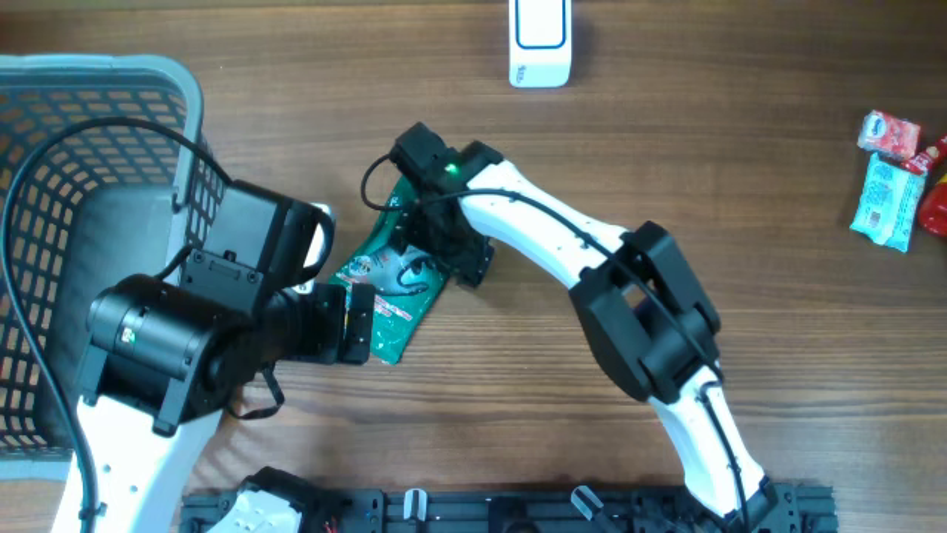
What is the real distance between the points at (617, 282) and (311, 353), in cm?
25.5
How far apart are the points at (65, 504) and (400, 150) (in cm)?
48.9
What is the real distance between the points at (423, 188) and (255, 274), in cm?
36.4
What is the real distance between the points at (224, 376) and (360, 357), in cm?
19.0
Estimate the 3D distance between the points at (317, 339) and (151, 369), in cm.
18.7
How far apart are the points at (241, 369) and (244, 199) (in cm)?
10.4
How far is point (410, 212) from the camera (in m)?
0.865
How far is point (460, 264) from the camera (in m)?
0.831
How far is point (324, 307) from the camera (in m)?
0.540
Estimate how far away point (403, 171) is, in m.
0.770
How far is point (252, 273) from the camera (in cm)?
41.6
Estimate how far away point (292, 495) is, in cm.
68.2
